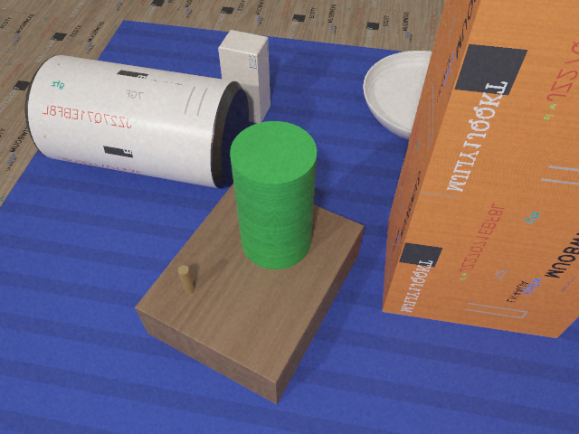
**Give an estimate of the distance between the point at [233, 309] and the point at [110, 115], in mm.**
135

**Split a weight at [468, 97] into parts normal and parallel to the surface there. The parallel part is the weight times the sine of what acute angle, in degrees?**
90

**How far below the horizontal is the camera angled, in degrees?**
53

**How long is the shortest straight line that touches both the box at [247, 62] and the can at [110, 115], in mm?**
15

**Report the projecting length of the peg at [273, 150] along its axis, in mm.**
67

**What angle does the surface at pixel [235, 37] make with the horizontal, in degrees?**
0

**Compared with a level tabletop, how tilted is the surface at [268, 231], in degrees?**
90

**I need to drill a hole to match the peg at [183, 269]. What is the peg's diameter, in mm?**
5

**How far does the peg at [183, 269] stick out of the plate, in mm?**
19

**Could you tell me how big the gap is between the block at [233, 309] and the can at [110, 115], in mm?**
9

